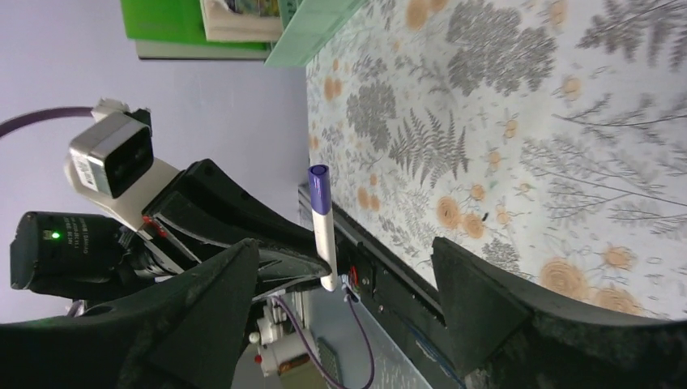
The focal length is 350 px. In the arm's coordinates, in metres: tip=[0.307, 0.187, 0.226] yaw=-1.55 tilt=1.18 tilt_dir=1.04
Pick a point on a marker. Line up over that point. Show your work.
Marker: pixel (318, 172)
Where the gripper would land: (635, 172)
Error right in the image ≈ -0.059 m
Error up in the image ≈ 0.013 m
Image right, in the arm's axes = (cos(yaw), sin(yaw)) = (cos(-1.55), sin(-1.55)) = (0.021, -1.000)
Image up, in the arm's axes = (-sin(yaw), cos(yaw)) = (1.000, 0.021)
Move = error right * image right + error up * image up = -0.059 * (0.021, -1.000) + 0.013 * (1.000, 0.021) = (0.012, 0.059) m
New position = tip + move = (0.307, 0.187) + (0.012, 0.059) = (0.319, 0.246) m
Distance to move = sqrt(0.012^2 + 0.059^2) = 0.060 m
Lined up before the move (within 0.02 m)? 0.060 >= 0.02, so no
